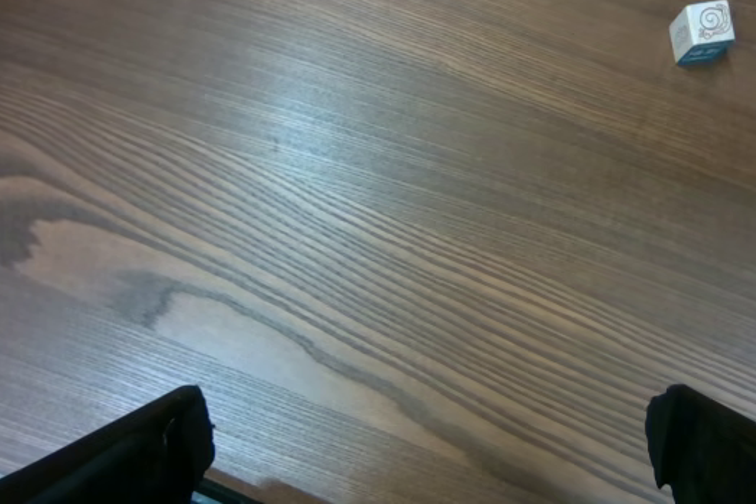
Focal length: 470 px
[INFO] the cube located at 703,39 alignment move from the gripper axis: right by 19 cm, up by 6 cm
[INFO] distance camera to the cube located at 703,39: 33 cm
